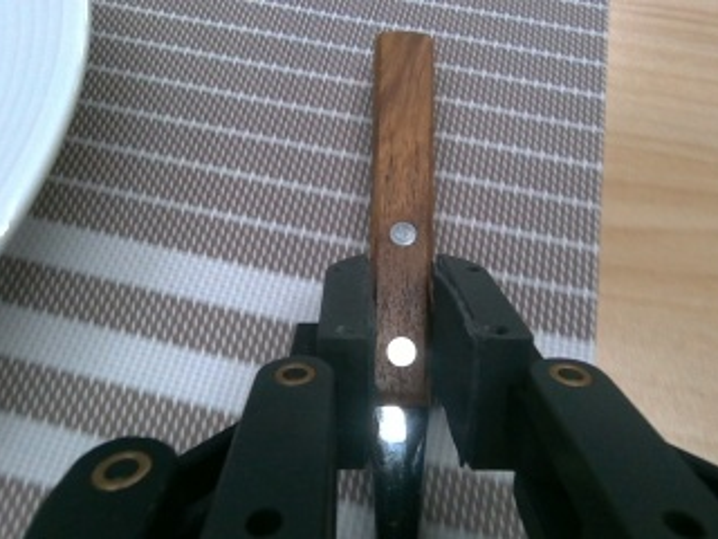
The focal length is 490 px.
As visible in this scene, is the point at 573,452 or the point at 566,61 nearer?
the point at 573,452

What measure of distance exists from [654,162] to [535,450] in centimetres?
10.3

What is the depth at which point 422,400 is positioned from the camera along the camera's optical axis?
0.086m

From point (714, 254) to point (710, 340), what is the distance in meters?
0.024

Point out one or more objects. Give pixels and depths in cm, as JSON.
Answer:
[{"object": "utensil handle", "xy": [402, 169], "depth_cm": 10.1}]

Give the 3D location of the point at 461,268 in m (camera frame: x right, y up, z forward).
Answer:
(0.019, 0.000, 0.091)

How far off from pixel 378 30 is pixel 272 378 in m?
0.124

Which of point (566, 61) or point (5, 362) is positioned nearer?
point (5, 362)

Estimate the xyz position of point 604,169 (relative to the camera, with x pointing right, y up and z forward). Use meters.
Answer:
(0.067, 0.027, 0.133)

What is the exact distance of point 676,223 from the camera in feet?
0.416

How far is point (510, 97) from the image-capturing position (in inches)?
5.58

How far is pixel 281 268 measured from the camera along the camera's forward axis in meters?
0.120

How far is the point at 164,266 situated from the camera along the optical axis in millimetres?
119

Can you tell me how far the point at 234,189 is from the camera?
12.8 cm

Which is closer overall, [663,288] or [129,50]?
[663,288]

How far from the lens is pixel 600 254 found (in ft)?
0.403

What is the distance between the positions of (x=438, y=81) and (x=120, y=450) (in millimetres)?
126

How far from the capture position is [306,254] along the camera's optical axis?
12.1 centimetres
